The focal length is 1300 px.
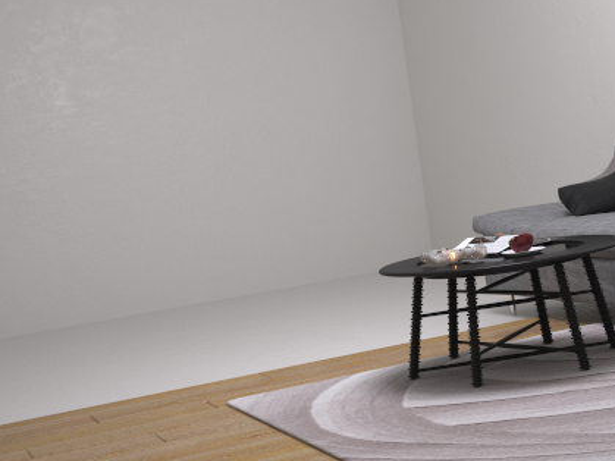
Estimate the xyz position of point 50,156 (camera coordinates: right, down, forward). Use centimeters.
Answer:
(-177, -52, 916)

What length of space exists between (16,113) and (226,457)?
17.8ft

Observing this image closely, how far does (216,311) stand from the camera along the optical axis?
8.73 meters

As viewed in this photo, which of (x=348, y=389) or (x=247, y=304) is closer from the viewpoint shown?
(x=348, y=389)

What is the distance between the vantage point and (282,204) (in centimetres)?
968

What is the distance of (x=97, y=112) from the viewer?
364 inches

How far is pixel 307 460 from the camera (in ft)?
13.0

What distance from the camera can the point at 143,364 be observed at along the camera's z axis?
6697 mm

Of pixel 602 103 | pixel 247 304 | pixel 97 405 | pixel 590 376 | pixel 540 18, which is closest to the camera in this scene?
pixel 590 376

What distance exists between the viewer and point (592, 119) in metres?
7.54

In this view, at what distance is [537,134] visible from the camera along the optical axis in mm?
8183

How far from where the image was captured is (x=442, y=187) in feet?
31.8

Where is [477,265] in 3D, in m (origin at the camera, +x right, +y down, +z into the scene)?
(0.61, 0.12, 4.61)

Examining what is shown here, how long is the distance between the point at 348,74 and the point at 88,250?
2.34 m

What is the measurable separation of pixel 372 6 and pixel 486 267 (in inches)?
224

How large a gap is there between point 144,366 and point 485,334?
1.78m

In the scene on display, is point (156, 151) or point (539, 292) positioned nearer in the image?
point (539, 292)

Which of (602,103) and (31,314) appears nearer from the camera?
(602,103)

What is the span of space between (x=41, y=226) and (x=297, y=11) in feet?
8.03

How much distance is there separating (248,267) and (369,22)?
2.09 m

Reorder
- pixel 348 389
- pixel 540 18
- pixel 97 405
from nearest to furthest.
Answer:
pixel 348 389 → pixel 97 405 → pixel 540 18

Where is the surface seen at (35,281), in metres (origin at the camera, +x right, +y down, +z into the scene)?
(-1.86, 0.34, 9.13)

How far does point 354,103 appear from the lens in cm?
986
